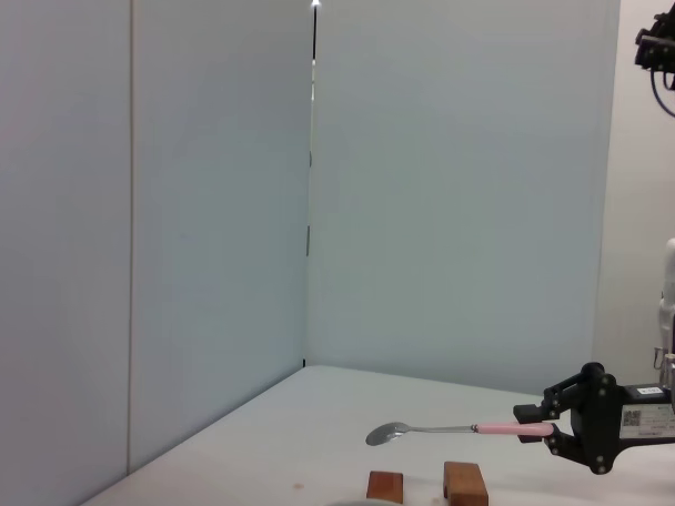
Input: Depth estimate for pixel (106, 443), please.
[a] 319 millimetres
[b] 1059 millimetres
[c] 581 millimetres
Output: c
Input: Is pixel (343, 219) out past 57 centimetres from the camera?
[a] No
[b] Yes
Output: b
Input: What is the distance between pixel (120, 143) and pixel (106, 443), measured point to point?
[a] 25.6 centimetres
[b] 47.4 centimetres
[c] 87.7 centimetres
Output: a
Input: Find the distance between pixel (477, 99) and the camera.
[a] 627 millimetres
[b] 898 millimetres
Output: b
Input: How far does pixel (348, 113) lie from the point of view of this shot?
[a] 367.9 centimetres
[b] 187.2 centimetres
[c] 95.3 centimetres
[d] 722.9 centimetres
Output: c
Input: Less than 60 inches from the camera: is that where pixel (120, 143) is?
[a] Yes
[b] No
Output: a
